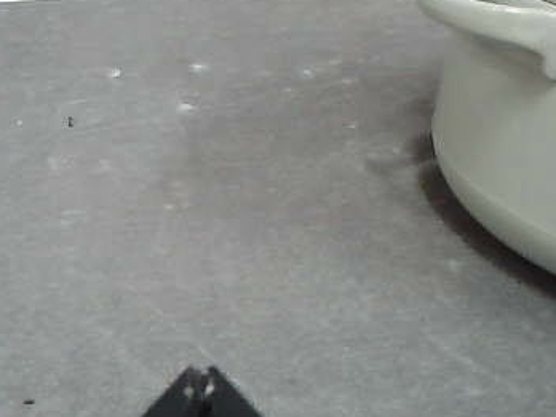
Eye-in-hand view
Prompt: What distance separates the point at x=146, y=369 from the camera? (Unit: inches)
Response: 10.9 in

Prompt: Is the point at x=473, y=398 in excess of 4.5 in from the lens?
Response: yes

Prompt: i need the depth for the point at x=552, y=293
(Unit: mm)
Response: 330 mm

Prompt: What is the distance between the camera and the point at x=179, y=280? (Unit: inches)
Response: 12.9 in

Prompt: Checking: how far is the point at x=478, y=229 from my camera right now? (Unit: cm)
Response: 37.0 cm

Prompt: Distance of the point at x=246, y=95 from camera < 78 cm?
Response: yes

